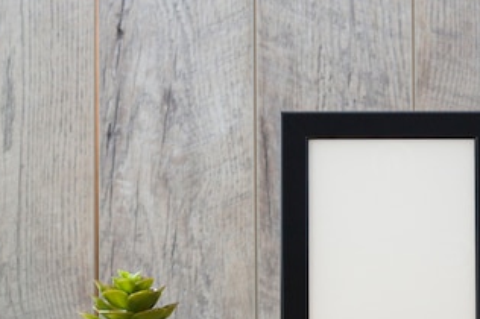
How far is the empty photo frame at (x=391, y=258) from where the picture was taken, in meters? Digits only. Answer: 1.090
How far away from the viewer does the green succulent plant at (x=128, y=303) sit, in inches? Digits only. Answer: 41.8
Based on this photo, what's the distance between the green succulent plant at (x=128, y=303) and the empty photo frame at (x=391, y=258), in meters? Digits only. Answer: 0.201
